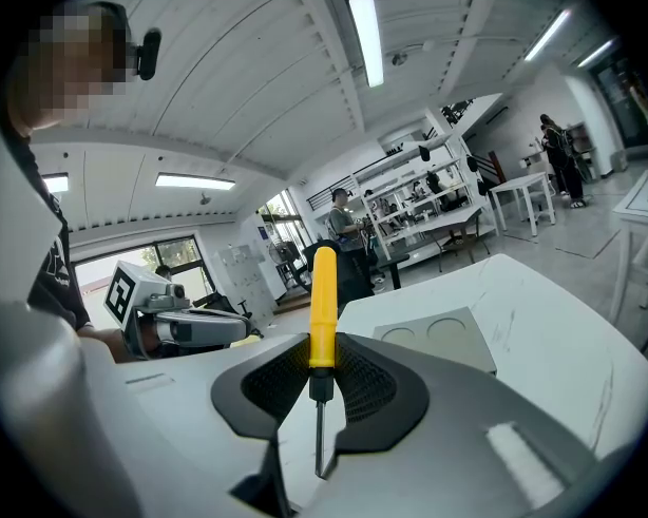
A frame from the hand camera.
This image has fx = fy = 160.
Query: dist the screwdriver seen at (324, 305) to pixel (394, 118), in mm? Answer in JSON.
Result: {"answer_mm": 3753}
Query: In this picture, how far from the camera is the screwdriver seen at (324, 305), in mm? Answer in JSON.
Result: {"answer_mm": 114}
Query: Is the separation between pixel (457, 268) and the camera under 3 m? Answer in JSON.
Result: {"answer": true}
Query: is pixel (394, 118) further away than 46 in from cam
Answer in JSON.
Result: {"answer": true}
